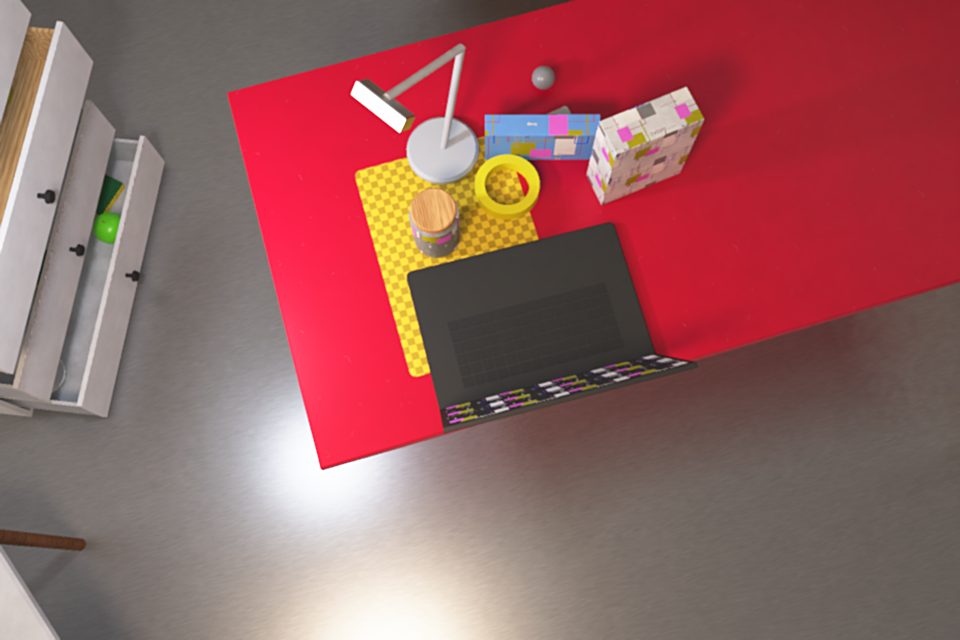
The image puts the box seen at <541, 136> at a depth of one hundred fifty-one centimetres.
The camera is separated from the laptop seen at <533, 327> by one hundred fifty centimetres.
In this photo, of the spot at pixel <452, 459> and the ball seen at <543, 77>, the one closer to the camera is the ball seen at <543, 77>.
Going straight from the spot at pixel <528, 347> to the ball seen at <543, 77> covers forty-seven centimetres.
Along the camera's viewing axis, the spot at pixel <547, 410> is two hundred twenty-two centimetres out.
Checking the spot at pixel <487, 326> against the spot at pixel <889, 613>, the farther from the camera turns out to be the spot at pixel <889, 613>.
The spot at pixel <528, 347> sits one hundred forty-nine centimetres from the camera.
